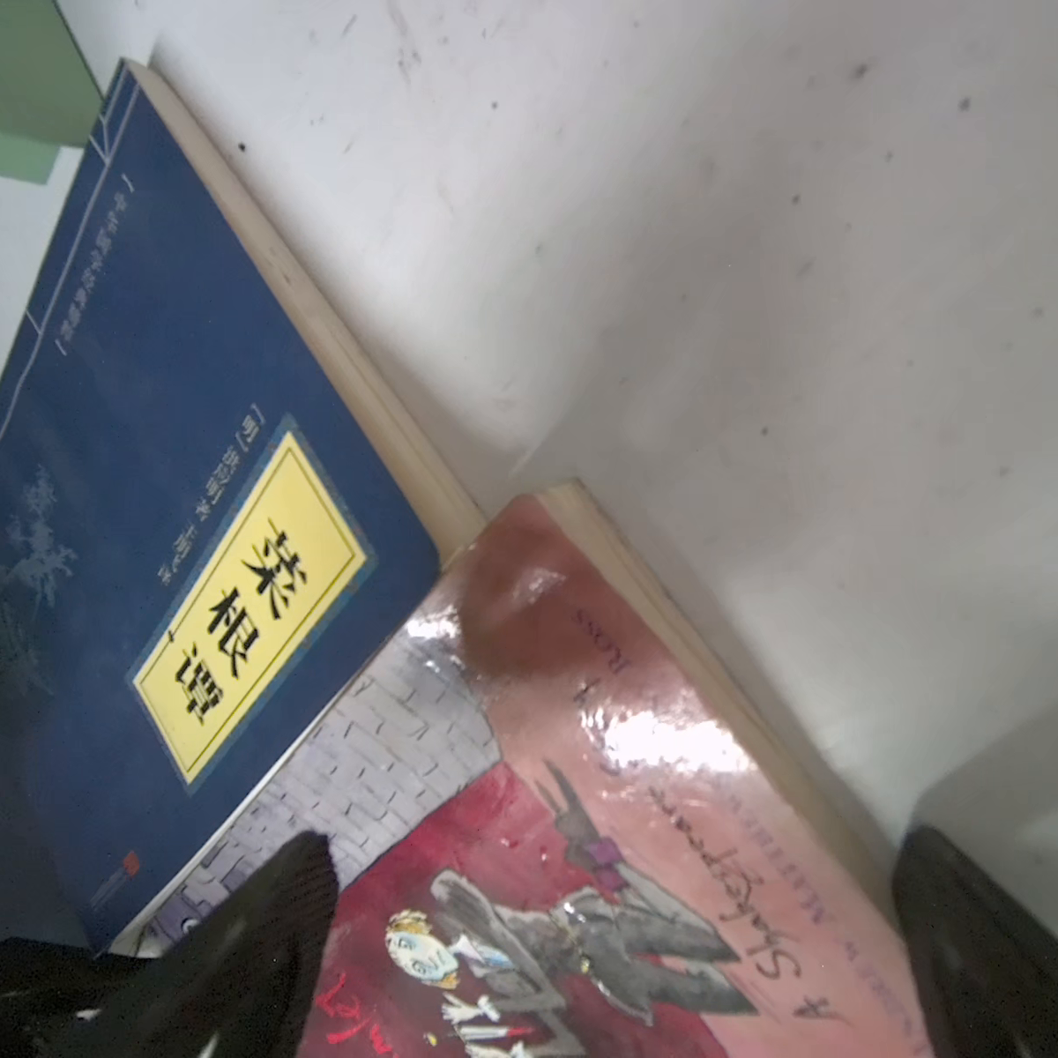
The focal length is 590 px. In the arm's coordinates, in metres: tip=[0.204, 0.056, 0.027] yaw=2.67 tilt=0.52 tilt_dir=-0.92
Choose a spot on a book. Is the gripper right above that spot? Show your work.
Book: pixel (604, 894)
Spot straight below the gripper: (646, 817)
Gap right in the image ≈ -0.008 m
Gap up in the image ≈ -0.019 m
Image right, in the arm's axes = (cos(yaw), sin(yaw)) = (cos(2.67), sin(2.67)) = (-0.891, 0.454)
Image up, in the arm's axes = (-sin(yaw), cos(yaw)) = (-0.454, -0.891)
Move = gap right * image right + gap up * image up = -0.008 * (-0.891, 0.454) + (-0.019) * (-0.454, -0.891) = (0.016, 0.013) m
Target = tip + move = (0.204, 0.056) + (0.016, 0.013) = (0.220, 0.069) m
Distance to move = sqrt(0.016^2 + 0.013^2) = 0.021 m
Lined up (within 0.02 m)? 0.021 >= 0.02, so no
